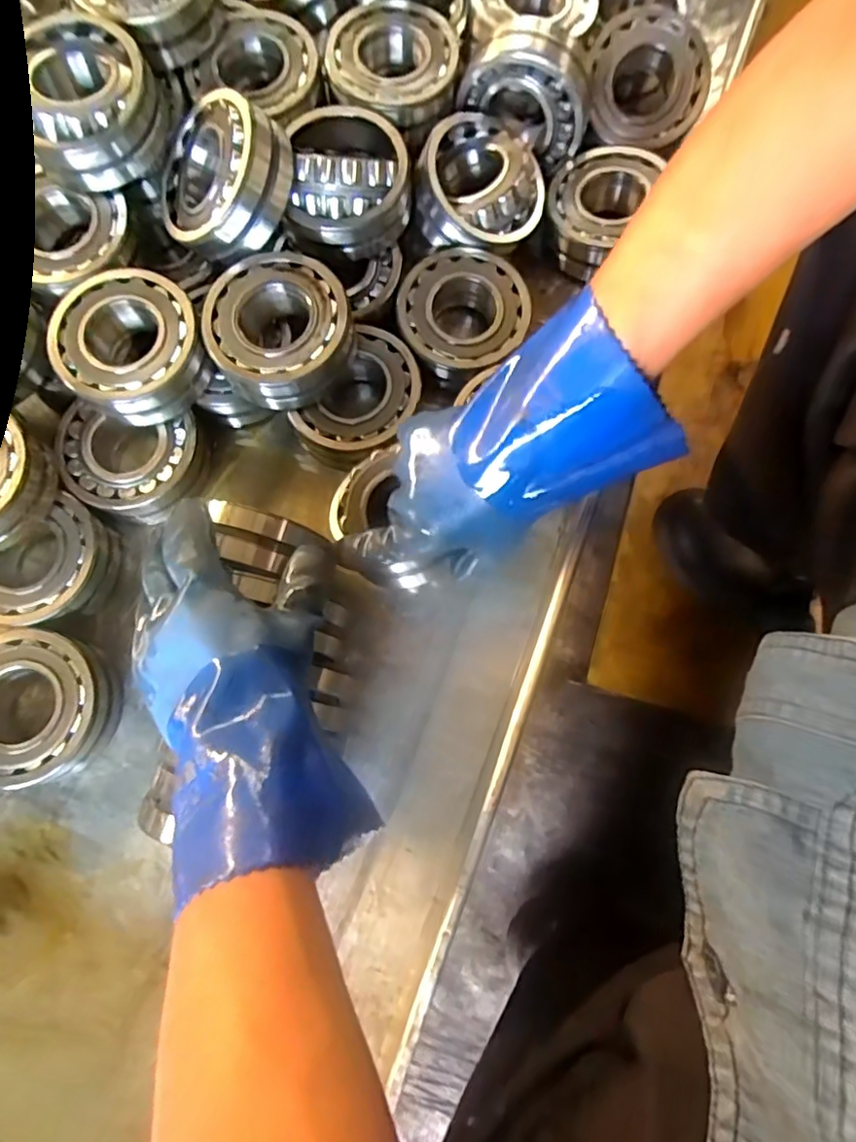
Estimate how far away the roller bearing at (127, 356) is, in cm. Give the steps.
Edge pixels: (46, 348), (204, 348)
Physical size ≈ 12.9 cm
Apparent size = 204 - 46 = 158 px
Focal length ≈ 600 px
Depth = focal length * physical size / apparent size = 600 * 12.9 / 158 = 49.0 cm
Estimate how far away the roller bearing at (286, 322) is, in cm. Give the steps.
Edge pixels: (277, 252), (277, 412)
Physical size ≈ 13.2 cm
Apparent size = 412 - 252 = 160 px
Depth = focal length * physical size / apparent size = 600 * 13.2 / 160 = 49.5 cm
